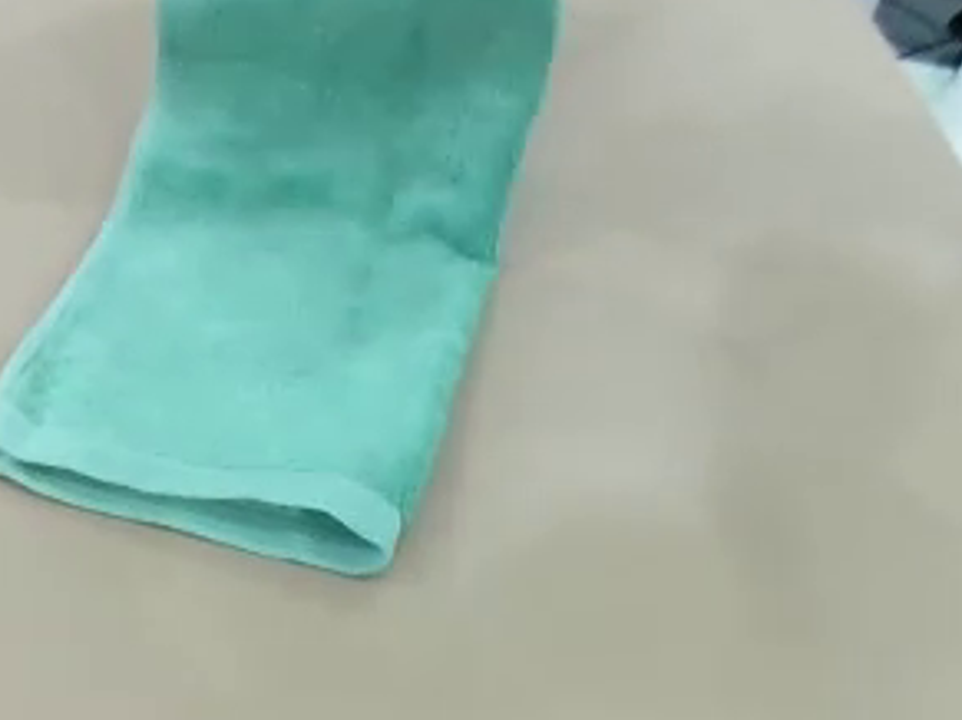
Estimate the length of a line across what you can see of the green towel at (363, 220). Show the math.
Physical span ≈ 17.1 cm
Endpoints: (134, 148), (496, 263)
Span in pixels = √((496 − 134)² + (263 − 148)²) = 380 px
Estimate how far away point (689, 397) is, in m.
0.491
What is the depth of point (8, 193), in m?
0.550
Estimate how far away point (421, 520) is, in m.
0.442
